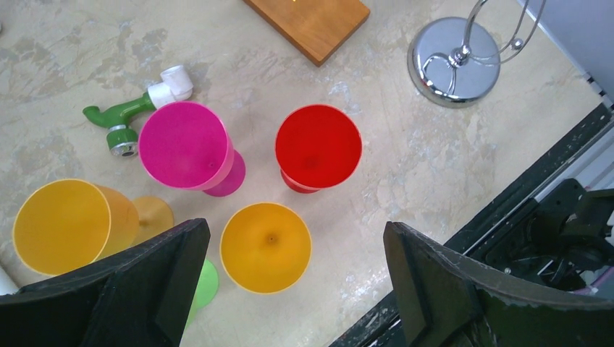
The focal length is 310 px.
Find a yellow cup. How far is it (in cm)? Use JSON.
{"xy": [265, 245], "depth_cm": 37.5}
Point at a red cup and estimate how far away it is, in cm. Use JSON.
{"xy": [318, 144], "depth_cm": 34.4}
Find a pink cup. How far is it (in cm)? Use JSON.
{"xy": [190, 158], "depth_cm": 36.8}
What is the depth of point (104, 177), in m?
0.44
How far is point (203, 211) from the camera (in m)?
0.44
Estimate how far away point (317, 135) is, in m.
0.34
